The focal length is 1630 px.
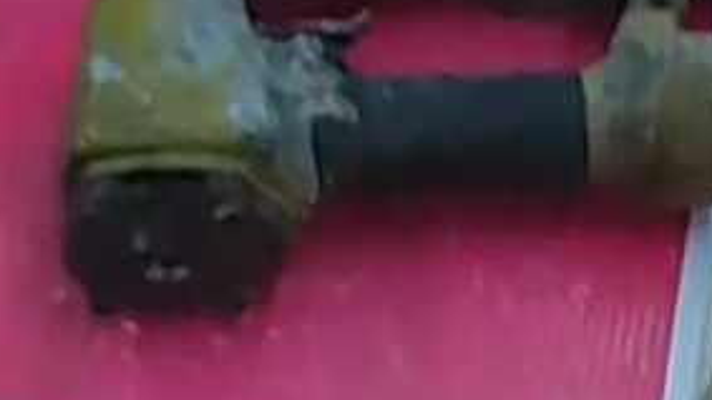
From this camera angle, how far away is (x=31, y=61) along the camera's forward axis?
1.776ft

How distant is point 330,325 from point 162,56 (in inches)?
3.57

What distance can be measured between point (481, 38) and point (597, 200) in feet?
0.302

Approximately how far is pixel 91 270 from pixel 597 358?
144 mm

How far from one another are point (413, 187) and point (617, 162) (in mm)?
59

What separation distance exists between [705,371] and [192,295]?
14.7 cm

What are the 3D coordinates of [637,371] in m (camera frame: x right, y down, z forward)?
(0.081, 0.049, 0.466)

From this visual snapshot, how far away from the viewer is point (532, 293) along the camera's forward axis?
0.476 m

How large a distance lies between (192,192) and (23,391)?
87mm

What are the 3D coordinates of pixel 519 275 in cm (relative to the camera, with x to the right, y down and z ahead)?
(4.8, 2.2, 47.6)

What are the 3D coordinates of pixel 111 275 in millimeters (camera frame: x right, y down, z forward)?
(-67, 21, 448)

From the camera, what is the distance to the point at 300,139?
1.496 feet

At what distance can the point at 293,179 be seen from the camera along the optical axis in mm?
453

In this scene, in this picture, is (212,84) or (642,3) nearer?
(212,84)

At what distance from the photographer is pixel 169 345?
46.4 centimetres

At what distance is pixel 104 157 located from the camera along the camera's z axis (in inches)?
16.94

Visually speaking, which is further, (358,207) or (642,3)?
(642,3)

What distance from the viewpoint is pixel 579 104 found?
465 millimetres

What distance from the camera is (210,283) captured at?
1.465 feet

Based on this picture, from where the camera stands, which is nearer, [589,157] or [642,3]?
[589,157]

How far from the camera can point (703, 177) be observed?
1.566 ft
